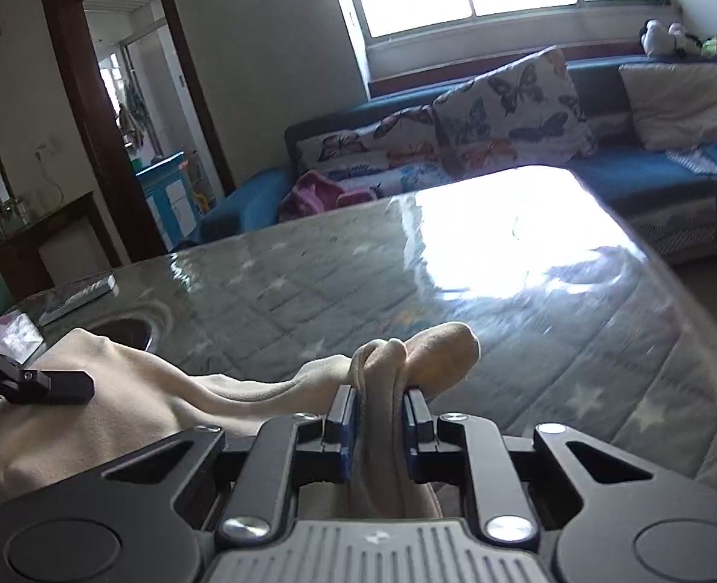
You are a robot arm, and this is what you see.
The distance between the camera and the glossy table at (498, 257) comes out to 38.9 cm.
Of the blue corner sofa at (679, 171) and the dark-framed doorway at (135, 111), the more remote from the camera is the dark-framed doorway.
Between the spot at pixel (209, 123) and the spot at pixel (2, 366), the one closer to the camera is the spot at pixel (2, 366).
